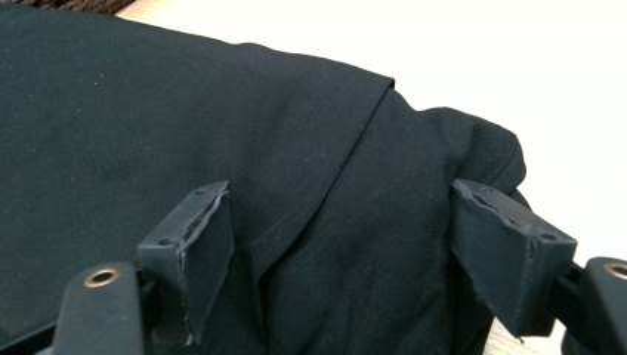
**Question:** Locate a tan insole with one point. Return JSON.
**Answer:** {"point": null}

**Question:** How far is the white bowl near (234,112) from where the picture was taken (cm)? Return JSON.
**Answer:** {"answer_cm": null}

